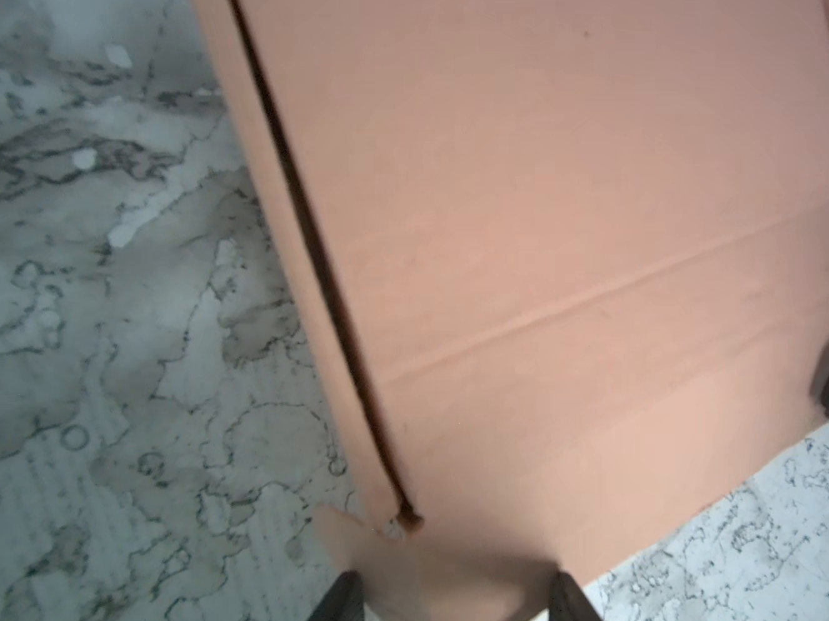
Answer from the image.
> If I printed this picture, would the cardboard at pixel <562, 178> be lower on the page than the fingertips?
no
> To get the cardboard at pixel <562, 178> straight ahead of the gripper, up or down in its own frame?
up
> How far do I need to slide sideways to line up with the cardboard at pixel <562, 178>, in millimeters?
21 mm to the right
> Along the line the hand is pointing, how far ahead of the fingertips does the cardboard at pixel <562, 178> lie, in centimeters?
2.2 cm
